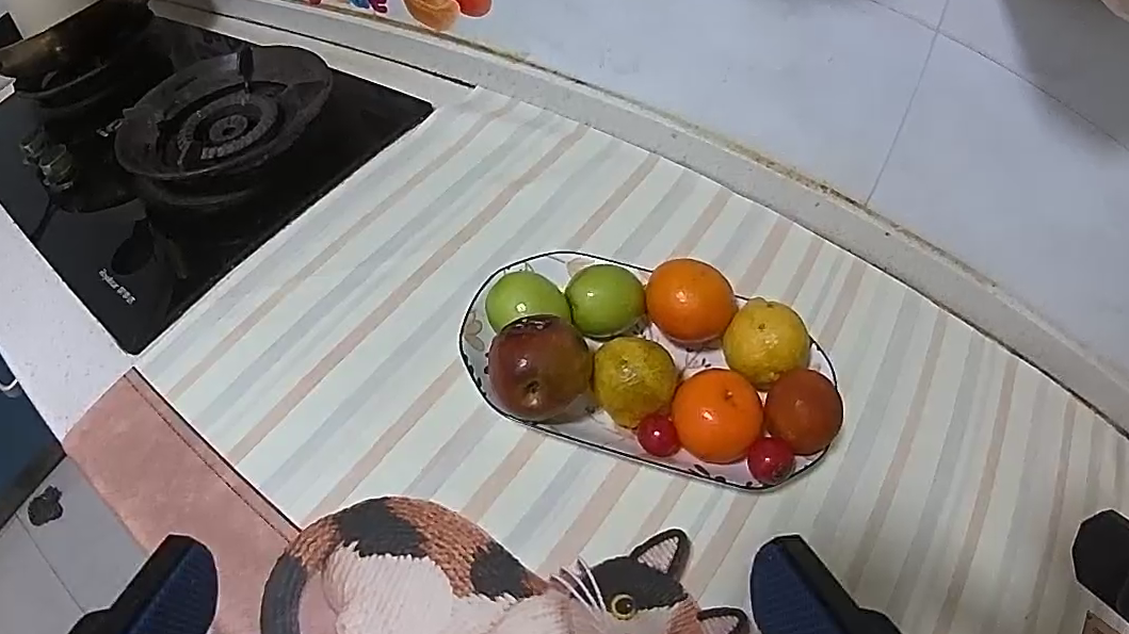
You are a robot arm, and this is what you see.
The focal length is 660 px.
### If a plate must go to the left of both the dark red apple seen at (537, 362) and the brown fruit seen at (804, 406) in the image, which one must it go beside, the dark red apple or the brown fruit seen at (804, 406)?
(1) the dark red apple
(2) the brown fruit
(1) the dark red apple

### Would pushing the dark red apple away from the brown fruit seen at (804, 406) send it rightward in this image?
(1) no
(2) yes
(1) no

